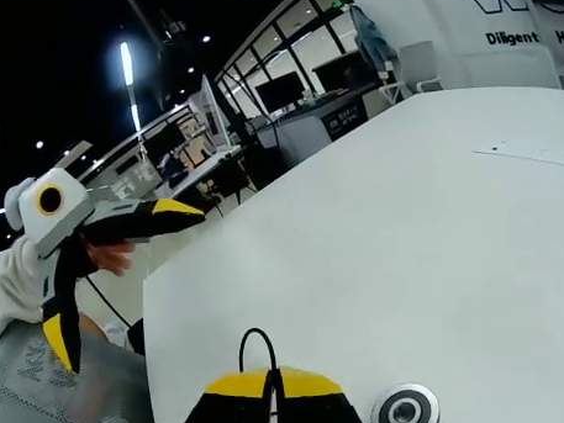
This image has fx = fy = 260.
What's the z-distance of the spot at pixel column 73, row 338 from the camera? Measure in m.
approximately 0.122 meters
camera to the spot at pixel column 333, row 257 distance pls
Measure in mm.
approximately 291 millimeters
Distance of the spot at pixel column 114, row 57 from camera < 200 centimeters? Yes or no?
no
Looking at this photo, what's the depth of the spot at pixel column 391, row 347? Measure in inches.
approximately 6.4 inches
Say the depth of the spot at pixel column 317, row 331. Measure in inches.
approximately 8.3 inches
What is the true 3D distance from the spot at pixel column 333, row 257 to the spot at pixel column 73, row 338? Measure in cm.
approximately 26.7 centimeters
